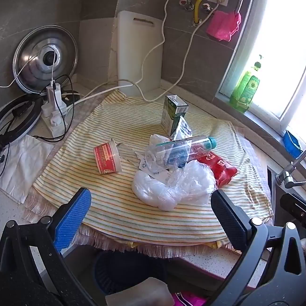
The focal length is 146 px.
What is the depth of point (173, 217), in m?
0.262
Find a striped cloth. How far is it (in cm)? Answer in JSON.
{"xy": [125, 212], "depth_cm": 25.8}
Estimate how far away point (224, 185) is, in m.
0.310
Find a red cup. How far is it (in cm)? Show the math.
Location: (106, 159)
Endpoints: (103, 142), (111, 172)
Size in pixels = √((111 − 103)² + (172 − 142)²) = 31 px
Physical size ≈ 6.2 cm
Distance = focal length × physical size / size in pixels = 146 × 6.2 / 31 = 29.2 cm
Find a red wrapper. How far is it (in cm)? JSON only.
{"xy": [219, 167], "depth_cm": 32.4}
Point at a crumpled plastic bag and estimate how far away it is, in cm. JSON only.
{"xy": [168, 188], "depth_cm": 28.0}
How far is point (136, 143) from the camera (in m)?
0.386
